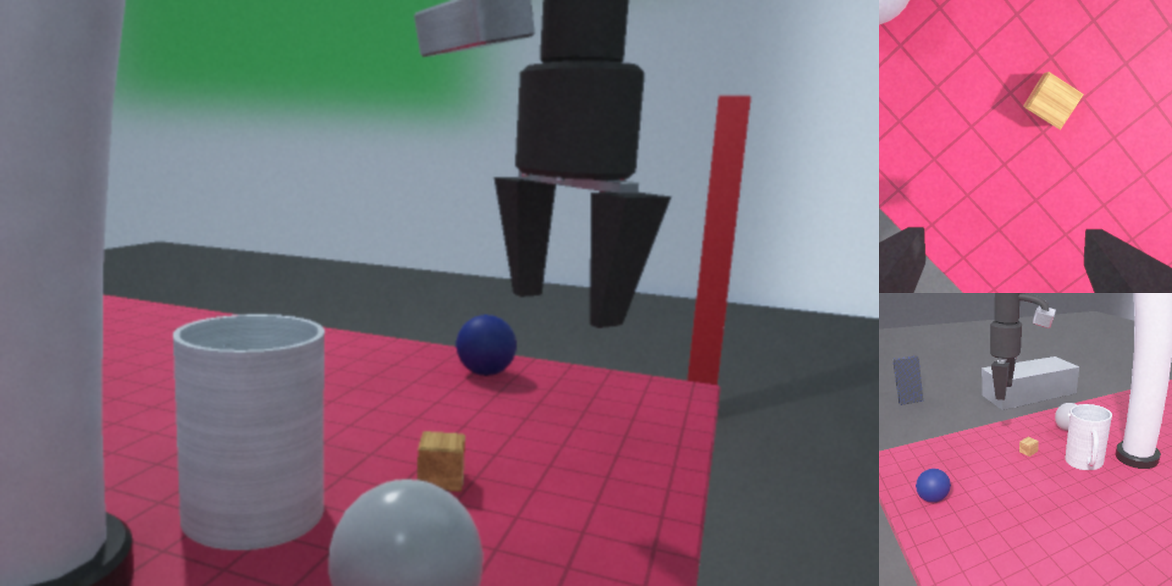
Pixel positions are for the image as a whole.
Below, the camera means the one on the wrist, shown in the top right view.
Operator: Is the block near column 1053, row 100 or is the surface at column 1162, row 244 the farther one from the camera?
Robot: The surface at column 1162, row 244 sits farther back.
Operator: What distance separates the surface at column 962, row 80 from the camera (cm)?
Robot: I'd say 24.9 cm.
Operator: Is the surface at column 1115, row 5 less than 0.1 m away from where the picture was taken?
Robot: no
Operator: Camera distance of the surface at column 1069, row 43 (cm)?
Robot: It's roughly 25.1 cm from the lens.
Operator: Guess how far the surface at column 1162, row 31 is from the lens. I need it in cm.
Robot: 25.5 cm or so.
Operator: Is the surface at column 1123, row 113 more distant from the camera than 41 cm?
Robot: no
